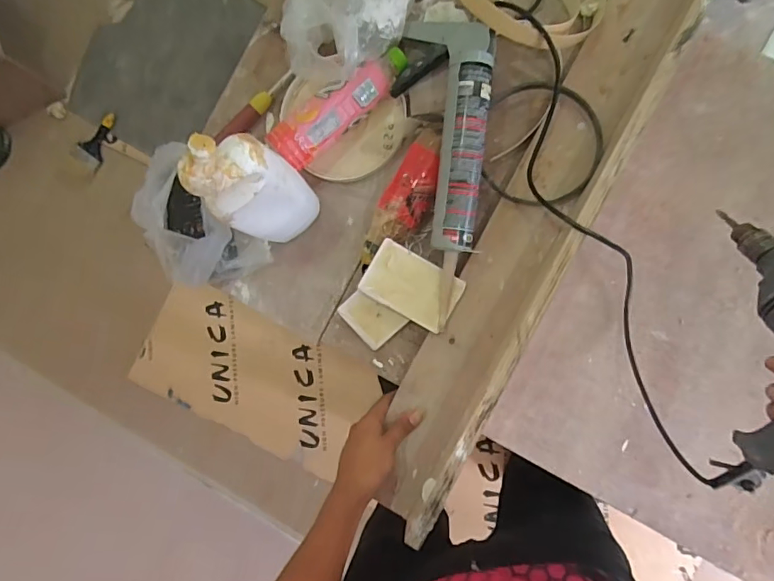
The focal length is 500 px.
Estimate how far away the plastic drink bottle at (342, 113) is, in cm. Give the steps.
Endpoints: (280, 155), (401, 48)
True size ≈ 21.0 cm
Size in pixels = √((401 - 280)² + (155 - 48)²) = 162 px
Depth = focal length · true size / size in pixels = 500 · 21.0 / 162 = 64.8 cm
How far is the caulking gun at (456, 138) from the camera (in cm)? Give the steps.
Endpoints: (447, 21), (447, 251)
True size ≈ 28.7 cm
Size in pixels = 251 - 21 = 230 px
Depth = focal length · true size / size in pixels = 500 · 28.7 / 230 = 62.4 cm
